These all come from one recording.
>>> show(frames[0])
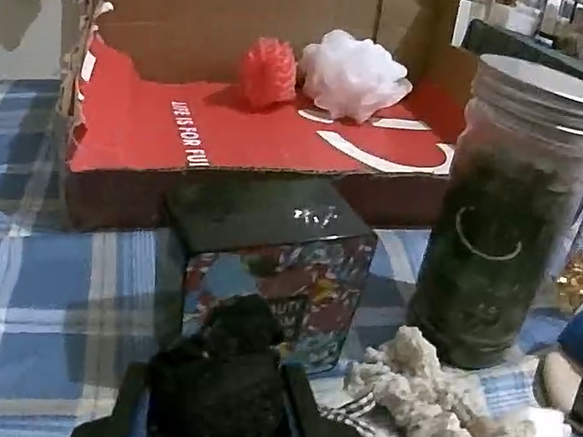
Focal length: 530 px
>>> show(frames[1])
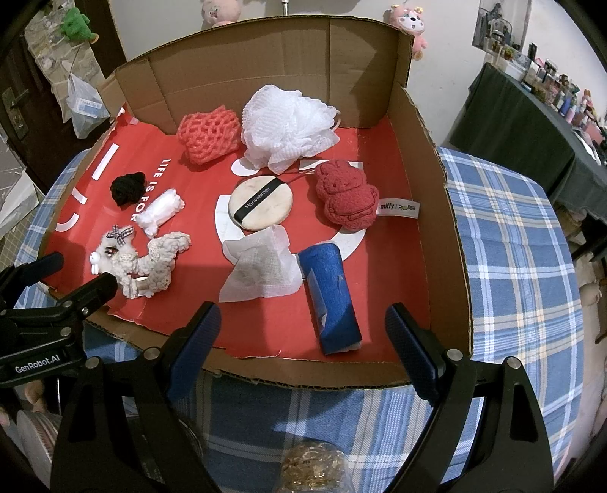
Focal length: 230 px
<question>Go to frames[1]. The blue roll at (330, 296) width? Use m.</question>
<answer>0.025 metres</answer>
